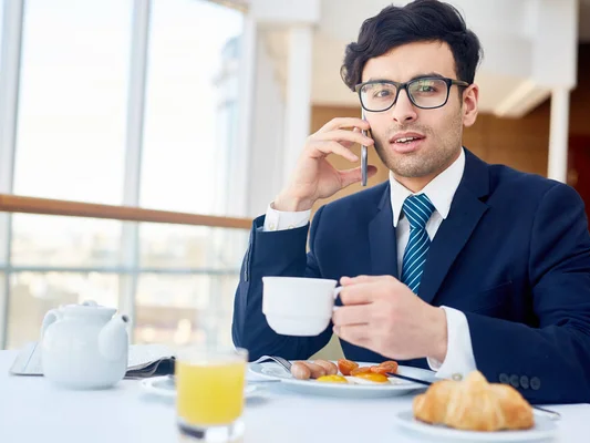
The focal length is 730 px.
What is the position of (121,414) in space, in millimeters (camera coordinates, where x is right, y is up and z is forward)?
(-183, -204, 774)

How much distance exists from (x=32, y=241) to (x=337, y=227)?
147 centimetres

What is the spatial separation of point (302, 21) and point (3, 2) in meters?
2.43

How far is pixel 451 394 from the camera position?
0.71 meters

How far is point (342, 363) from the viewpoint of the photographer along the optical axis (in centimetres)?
104

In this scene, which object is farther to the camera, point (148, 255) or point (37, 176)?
point (37, 176)

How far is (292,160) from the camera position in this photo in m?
5.99

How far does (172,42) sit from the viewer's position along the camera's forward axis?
571 cm

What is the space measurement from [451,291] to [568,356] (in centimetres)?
33

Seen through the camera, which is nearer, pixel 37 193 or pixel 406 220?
pixel 406 220

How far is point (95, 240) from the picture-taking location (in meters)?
3.16

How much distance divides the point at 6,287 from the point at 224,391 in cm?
172

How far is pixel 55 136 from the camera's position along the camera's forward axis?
4.68 metres

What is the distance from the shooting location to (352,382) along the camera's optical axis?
950mm

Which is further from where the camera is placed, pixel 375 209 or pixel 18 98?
pixel 18 98

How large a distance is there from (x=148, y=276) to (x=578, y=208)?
2.20 m

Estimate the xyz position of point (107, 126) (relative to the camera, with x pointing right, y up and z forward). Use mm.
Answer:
(-1325, 671, 5195)

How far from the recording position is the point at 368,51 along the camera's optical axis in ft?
4.77

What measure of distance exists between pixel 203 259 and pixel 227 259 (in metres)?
0.14

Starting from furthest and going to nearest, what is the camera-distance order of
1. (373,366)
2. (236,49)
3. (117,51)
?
(236,49)
(117,51)
(373,366)

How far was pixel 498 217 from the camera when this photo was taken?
1360 mm

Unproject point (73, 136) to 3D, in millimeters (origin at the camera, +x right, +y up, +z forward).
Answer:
(-1461, 559, 4840)

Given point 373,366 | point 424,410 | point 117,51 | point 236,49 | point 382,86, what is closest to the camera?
point 424,410
